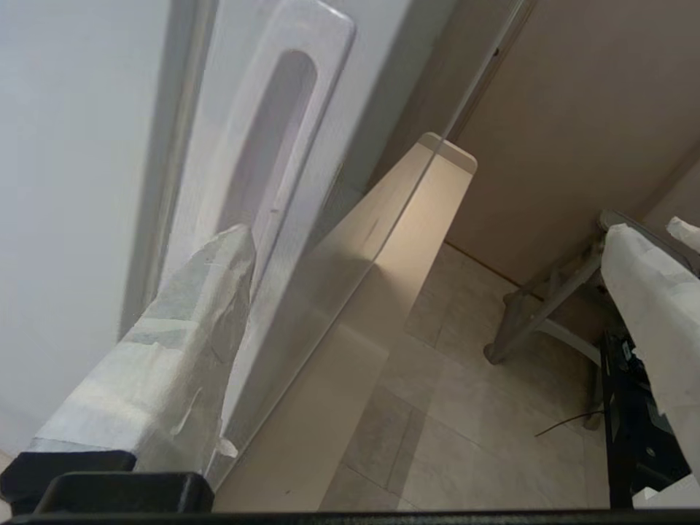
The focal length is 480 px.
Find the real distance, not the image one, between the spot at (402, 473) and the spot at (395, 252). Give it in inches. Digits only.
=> 39.0
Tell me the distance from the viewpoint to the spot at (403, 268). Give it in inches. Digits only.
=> 24.5
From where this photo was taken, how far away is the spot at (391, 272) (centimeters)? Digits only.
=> 60.8
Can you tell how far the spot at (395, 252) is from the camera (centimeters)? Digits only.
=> 64.7
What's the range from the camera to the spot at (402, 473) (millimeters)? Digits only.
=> 1396
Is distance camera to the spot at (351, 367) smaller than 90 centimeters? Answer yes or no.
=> Yes
